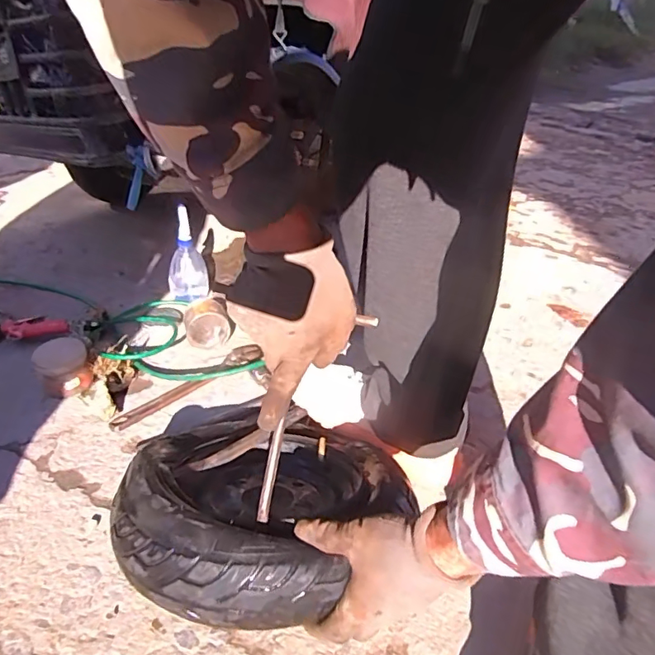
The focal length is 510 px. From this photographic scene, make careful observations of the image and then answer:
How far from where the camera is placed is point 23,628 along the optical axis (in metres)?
0.490

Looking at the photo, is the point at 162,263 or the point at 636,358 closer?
the point at 636,358

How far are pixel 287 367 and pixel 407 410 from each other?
0.726 ft

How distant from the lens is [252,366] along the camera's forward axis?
85.5 cm

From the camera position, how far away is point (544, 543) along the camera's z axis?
29.8 centimetres

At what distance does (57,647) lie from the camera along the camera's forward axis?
0.480 metres

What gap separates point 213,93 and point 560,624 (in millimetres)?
481

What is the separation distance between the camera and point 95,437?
2.376 ft

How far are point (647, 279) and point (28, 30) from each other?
1.011 metres

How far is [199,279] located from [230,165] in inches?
30.26

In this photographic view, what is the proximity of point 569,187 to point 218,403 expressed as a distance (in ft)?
5.394

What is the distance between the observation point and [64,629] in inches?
19.54

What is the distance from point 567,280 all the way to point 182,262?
0.941 metres

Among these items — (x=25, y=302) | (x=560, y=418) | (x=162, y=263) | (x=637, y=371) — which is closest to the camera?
(x=637, y=371)

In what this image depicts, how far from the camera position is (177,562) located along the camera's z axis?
41.6 cm

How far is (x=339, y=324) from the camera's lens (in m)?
0.453

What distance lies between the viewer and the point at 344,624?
1.331 feet

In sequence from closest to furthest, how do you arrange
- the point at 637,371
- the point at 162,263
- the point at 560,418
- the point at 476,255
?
the point at 637,371 → the point at 560,418 → the point at 476,255 → the point at 162,263

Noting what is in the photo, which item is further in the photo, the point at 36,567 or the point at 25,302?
the point at 25,302

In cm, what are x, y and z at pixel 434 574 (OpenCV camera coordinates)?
(7.8, 18.2, 37.6)

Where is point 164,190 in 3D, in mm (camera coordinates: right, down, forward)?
(-468, -389, 1424)

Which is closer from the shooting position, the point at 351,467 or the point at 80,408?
the point at 351,467

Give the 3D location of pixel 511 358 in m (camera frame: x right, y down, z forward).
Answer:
(0.350, 0.061, 1.020)
